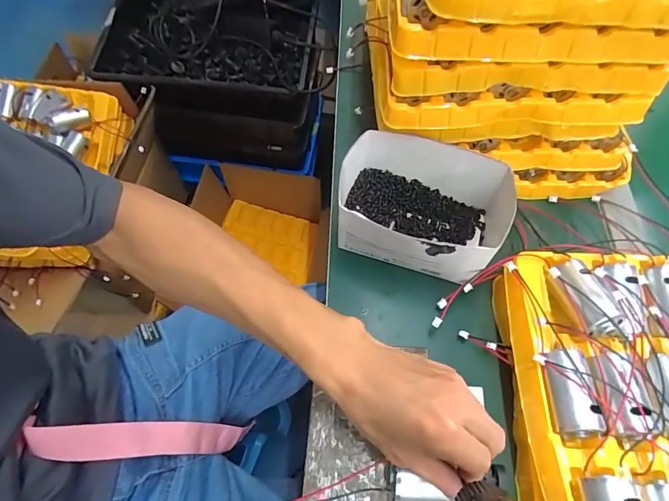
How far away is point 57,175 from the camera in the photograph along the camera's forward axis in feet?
0.905

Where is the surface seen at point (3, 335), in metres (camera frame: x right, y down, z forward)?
(-0.253, 0.065, 0.329)

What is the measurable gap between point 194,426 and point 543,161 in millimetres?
464

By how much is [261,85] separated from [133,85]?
234mm

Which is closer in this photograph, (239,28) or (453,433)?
(453,433)

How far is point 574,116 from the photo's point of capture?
0.347 metres

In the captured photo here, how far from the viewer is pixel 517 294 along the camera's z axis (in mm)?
334

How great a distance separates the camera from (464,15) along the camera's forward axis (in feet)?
0.882

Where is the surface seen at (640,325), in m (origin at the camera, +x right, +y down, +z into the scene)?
(0.241, 0.060, 0.300)

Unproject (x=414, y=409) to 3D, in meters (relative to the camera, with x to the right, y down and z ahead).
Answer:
(0.047, 0.093, 0.233)

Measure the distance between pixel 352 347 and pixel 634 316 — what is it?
0.744ft

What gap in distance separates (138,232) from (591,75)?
37.4 centimetres

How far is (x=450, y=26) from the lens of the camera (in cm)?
28.2

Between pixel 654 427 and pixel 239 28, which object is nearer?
pixel 654 427

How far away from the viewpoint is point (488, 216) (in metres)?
0.418

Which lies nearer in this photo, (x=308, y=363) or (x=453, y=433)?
(x=453, y=433)

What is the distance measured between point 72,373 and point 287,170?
648 mm

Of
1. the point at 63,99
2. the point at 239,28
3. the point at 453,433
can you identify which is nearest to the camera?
the point at 453,433

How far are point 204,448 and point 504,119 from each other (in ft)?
1.497

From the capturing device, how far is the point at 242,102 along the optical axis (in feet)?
2.681

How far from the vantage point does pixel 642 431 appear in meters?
0.262

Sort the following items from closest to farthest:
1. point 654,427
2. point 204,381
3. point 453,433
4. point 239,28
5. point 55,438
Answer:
point 453,433
point 654,427
point 55,438
point 204,381
point 239,28

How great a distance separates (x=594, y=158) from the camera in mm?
397
